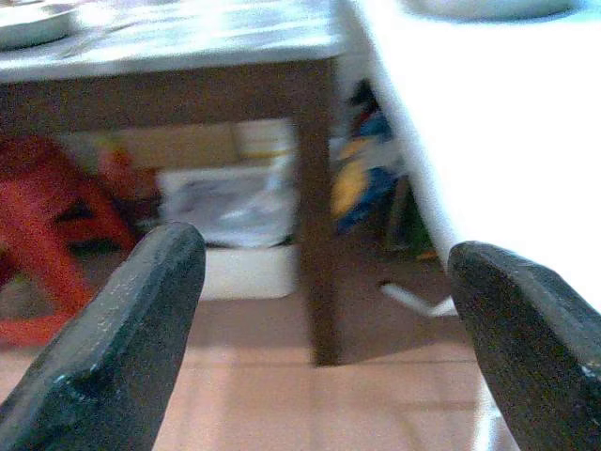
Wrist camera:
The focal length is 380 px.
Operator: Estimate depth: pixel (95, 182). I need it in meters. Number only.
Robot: 0.951
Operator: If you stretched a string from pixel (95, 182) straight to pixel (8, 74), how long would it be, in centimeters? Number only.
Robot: 55.6
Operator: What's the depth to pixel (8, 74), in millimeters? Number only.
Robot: 432
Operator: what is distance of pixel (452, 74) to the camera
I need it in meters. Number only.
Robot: 0.334
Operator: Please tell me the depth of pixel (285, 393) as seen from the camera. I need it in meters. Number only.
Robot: 0.865
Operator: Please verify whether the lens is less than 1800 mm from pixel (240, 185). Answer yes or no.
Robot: yes
